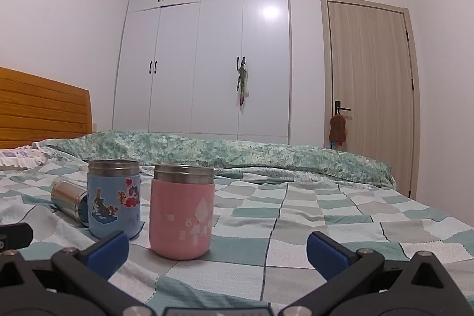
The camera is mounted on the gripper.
Were the photo reflected across its horizontal midline, where would the blue cup @ x=114, y=199 end up, right or left?
Options: right | left
Answer: left
Which vertical edge of the frame is not the closest one to the blue cup @ x=114, y=199, left or right?
Options: left | right
Answer: right
